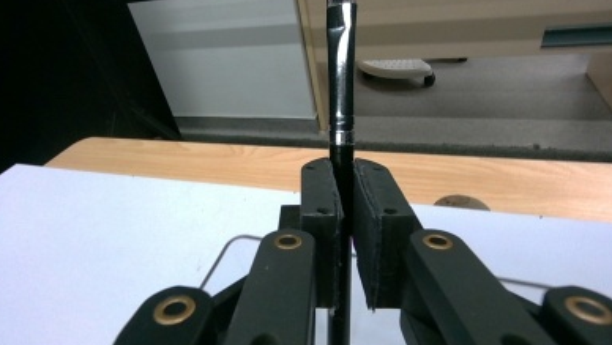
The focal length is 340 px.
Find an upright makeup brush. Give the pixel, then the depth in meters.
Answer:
(341,73), 0.086 meters

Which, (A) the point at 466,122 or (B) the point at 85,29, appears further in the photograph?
(A) the point at 466,122

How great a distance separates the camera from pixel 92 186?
0.391 m

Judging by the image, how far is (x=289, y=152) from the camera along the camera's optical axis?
1.360 ft

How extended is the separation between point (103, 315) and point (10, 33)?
1.278 m

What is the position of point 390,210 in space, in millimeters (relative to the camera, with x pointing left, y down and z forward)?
(-19, 8, 76)

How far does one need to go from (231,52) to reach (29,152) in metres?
0.803

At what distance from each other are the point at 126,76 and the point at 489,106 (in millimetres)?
1533

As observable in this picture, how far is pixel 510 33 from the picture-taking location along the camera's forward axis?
42.97 inches

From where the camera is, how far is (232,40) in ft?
4.473

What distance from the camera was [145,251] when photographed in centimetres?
29.8

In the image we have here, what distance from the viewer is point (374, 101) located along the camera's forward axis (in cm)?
167.1

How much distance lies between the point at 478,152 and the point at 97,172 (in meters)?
1.222

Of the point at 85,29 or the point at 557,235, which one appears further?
the point at 85,29

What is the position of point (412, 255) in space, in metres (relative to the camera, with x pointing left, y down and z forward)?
(-0.021, 0.017, 0.069)

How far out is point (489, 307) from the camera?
0.169ft

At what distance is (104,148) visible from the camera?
496mm

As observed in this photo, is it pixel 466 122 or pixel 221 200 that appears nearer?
pixel 221 200
